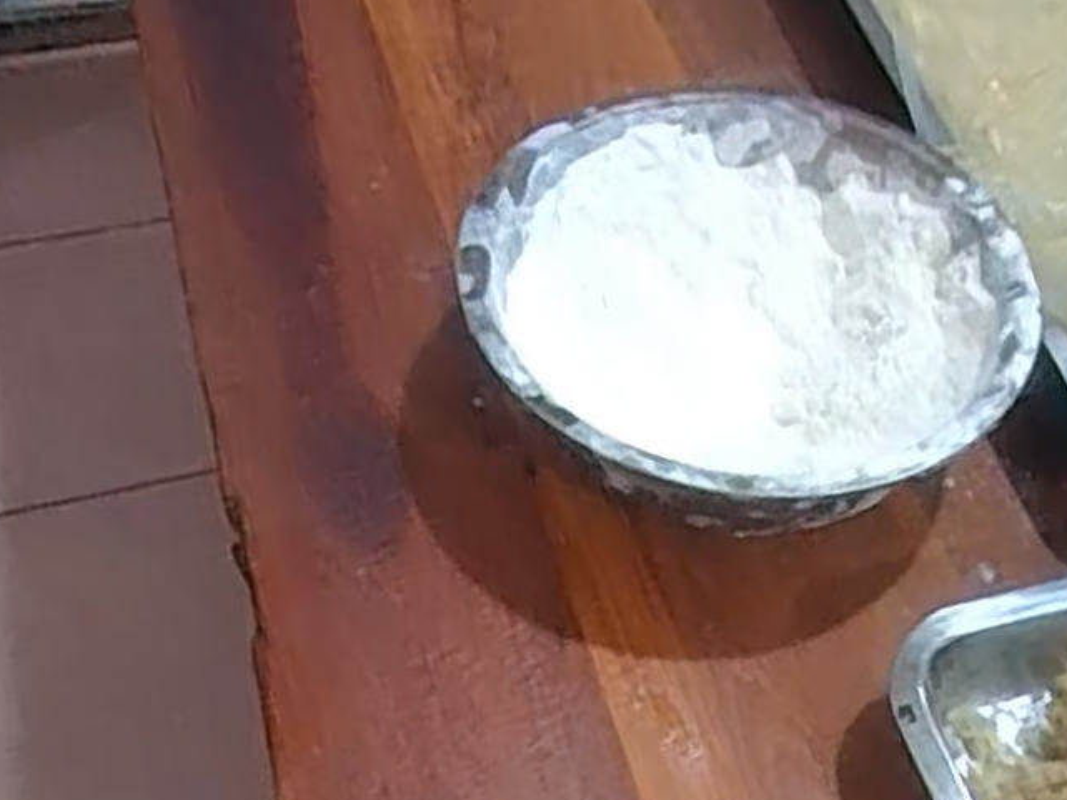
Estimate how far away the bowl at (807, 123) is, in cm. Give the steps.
Endpoints: (459, 308), (1039, 308)
Real size ≈ 23.9 cm
Size in the image = 1039 - 459 = 580 px
Focal length ≈ 1230 px
Depth = focal length * real size / size in the image = 1230 * 23.9 / 580 = 50.7 cm
